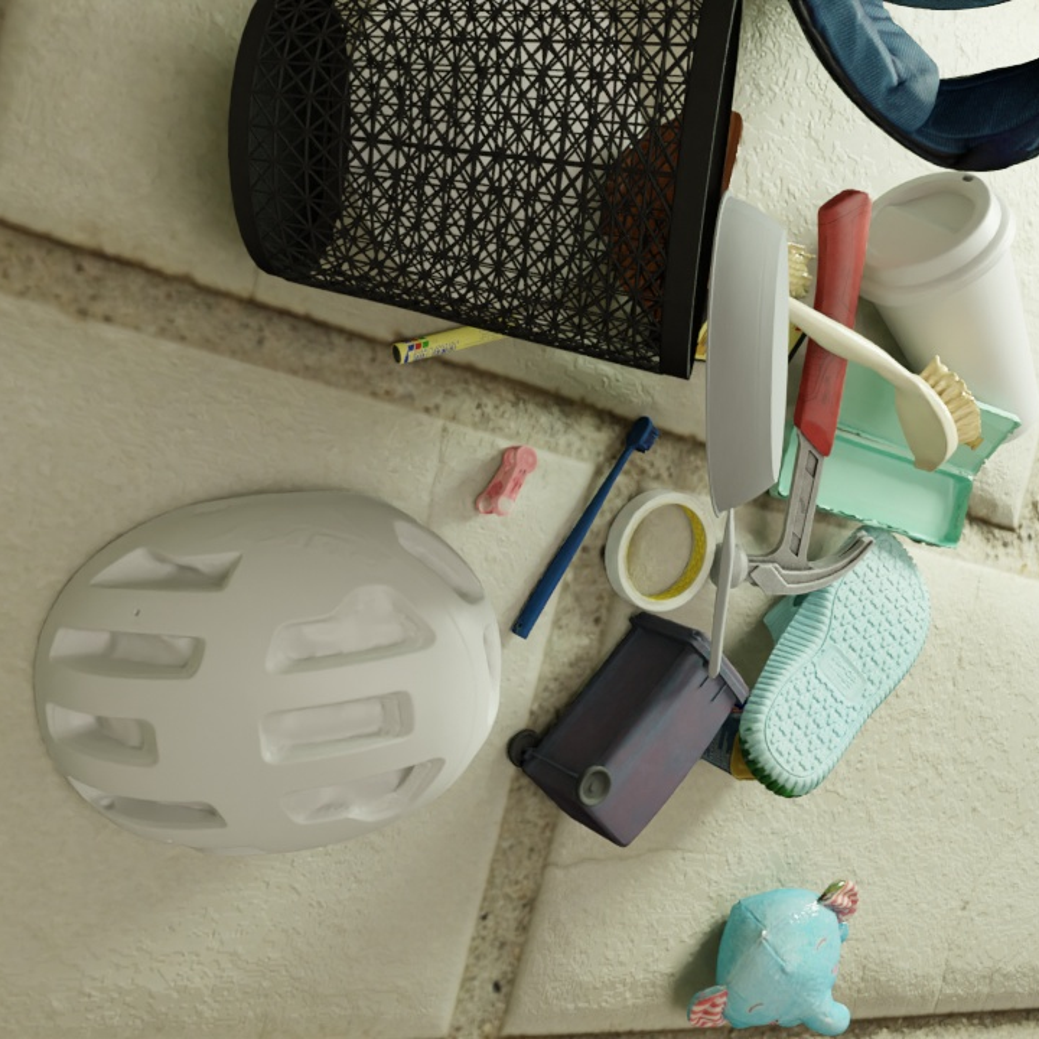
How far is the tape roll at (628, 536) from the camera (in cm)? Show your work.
Opposite edges: (658, 489), (658, 613)
Actual size parallel to the image plane ≈ 9.5 cm
Size in pixels = 613 - 489 = 124 px
Focal length ≈ 1320 px
Distance = focal length * actual size / size in pixels = 1320 * 9.5 / 124 = 101.1 cm
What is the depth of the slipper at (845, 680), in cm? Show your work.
Opposite edges: (909, 554), (747, 763)
Actual size parallel to the image plane ≈ 21.7 cm
Size in pixels = sqrt((909 - 747)^2 + (763 - 554)^2) = 264 px
Distance = focal length * actual size / size in pixels = 1320 * 21.7 / 264 = 108.5 cm
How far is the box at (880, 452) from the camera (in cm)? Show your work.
Opposite edges: (784, 427), (972, 487)
Actual size parallel to the image plane ≈ 16.3 cm
Size in pixels = sqrt((972 - 784)^2 + (487 - 427)^2) = 197 px
Distance = focal length * actual size / size in pixels = 1320 * 16.3 / 197 = 109.2 cm
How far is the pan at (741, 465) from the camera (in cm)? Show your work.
Opposite edges: (744, 200), (720, 671)
Actual size parallel to the image plane ≈ 30.8 cm
Size in pixels = sqrt((744 - 720)^2 + (671 - 200)^2) = 472 px
Distance = focal length * actual size / size in pixels = 1320 * 30.8 / 472 = 86.1 cm
